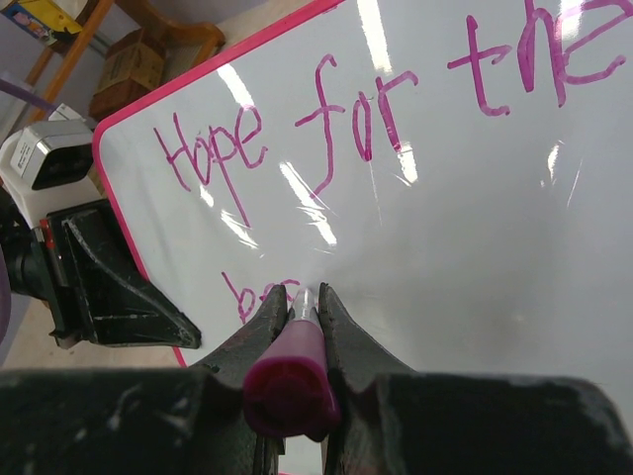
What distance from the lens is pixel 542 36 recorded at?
0.139m

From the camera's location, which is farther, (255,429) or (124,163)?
(124,163)

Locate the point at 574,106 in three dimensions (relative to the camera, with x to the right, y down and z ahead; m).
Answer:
(0.095, -0.050, 0.141)

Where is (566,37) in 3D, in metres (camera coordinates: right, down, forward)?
(0.089, -0.072, 0.136)

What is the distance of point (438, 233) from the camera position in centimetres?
17.7

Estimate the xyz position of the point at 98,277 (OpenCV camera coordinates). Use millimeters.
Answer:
(-160, 27, 281)

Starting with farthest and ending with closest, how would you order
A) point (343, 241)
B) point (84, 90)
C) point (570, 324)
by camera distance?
point (84, 90) → point (343, 241) → point (570, 324)

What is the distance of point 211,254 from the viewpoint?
0.247 meters

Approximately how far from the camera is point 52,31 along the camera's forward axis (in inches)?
20.36

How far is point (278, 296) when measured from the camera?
0.430ft

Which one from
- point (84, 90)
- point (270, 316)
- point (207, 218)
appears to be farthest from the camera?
point (84, 90)

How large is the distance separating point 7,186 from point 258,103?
0.186m

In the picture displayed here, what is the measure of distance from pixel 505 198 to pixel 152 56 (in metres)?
0.664

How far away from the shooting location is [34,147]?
241 millimetres

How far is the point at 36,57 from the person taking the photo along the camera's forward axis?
2.043 feet

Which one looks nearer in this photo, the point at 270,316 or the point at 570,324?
the point at 270,316

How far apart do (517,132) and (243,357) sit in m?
0.136

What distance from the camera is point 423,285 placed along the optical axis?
0.188 meters

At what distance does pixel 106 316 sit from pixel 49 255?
0.190 feet

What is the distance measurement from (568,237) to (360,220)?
0.089 meters

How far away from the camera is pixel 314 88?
18.3 cm

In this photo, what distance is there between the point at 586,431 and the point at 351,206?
0.163 m
